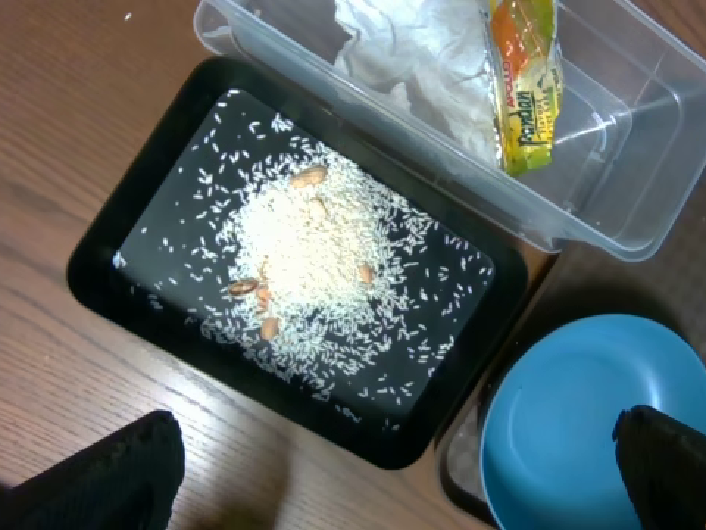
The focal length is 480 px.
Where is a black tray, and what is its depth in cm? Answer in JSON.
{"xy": [116, 295], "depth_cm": 33.8}
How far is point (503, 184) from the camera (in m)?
0.294
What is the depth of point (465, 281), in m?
0.382
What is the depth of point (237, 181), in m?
0.345
